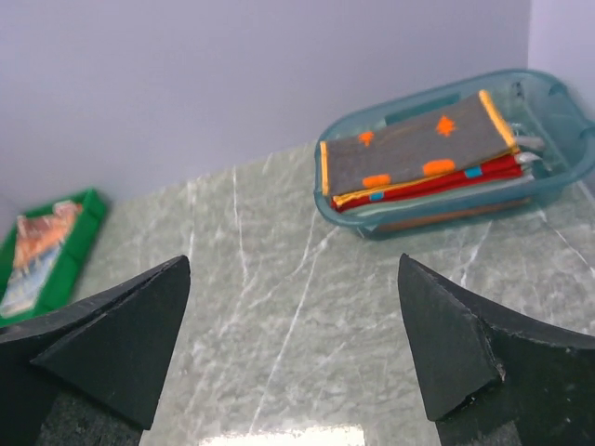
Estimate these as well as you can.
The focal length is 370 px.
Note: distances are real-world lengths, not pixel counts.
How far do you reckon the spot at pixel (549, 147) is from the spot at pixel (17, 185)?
I get 43.9 inches.
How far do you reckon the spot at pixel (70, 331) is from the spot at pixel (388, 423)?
I get 16.1 inches.
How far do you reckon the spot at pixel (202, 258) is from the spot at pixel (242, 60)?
I get 14.3 inches.
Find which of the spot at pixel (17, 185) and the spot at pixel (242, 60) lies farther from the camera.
It would be the spot at pixel (17, 185).
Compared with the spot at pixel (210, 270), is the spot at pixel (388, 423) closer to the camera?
yes
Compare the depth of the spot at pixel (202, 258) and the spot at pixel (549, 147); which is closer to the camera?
That's the spot at pixel (549, 147).
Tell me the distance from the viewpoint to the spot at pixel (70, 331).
Approximately 3.0 inches.
